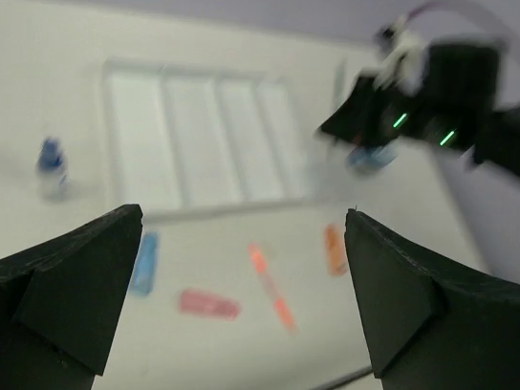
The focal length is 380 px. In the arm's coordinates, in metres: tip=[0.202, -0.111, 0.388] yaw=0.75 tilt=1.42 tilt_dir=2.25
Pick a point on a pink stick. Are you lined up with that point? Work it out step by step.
Pink stick: pixel (208, 303)
Going straight down, the gripper lands at: (123, 330)
Error right in the picture ≈ 0.103 m
Error up in the picture ≈ 0.039 m
Picture right, in the arm's axes = (cos(yaw), sin(yaw)) = (cos(0.75), sin(0.75)) = (0.732, 0.682)
Picture up, in the arm's axes = (-sin(yaw), cos(yaw)) = (-0.682, 0.732)
Move = error right × picture right + error up × picture up = 0.103 × (0.732, 0.682) + 0.039 × (-0.682, 0.732) = (0.049, 0.099) m
New position = tip + move = (0.202, -0.111) + (0.049, 0.099) = (0.251, -0.012) m
Length of the move = √(0.049² + 0.099²) = 0.110 m
Lined up (within 0.02 m)? 0.110 ≥ 0.02, so no
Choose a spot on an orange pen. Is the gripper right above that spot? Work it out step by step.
Orange pen: pixel (270, 286)
Going straight down, the gripper lands at: (123, 330)
Error right in the picture ≈ 0.197 m
Error up in the picture ≈ 0.072 m
Picture right, in the arm's axes = (cos(yaw), sin(yaw)) = (cos(0.75), sin(0.75)) = (0.732, 0.682)
Picture up, in the arm's axes = (-sin(yaw), cos(yaw)) = (-0.682, 0.732)
Move = error right × picture right + error up × picture up = 0.197 × (0.732, 0.682) + 0.072 × (-0.682, 0.732) = (0.095, 0.187) m
New position = tip + move = (0.202, -0.111) + (0.095, 0.187) = (0.297, 0.076) m
Length of the move = √(0.095² + 0.187²) = 0.210 m
Lined up (within 0.02 m)? 0.210 ≥ 0.02, so no
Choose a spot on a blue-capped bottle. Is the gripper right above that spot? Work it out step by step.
Blue-capped bottle: pixel (50, 166)
Going straight down, the gripper lands at: (123, 330)
Error right in the picture ≈ -0.118 m
Error up in the picture ≈ 0.158 m
Picture right, in the arm's axes = (cos(yaw), sin(yaw)) = (cos(0.75), sin(0.75)) = (0.732, 0.682)
Picture up, in the arm's axes = (-sin(yaw), cos(yaw)) = (-0.682, 0.732)
Move = error right × picture right + error up × picture up = -0.118 × (0.732, 0.682) + 0.158 × (-0.682, 0.732) = (-0.194, 0.035) m
New position = tip + move = (0.202, -0.111) + (-0.194, 0.035) = (0.008, -0.076) m
Length of the move = √((-0.194)² + 0.035²) = 0.197 m
Lined up (within 0.02 m)? 0.197 ≥ 0.02, so no
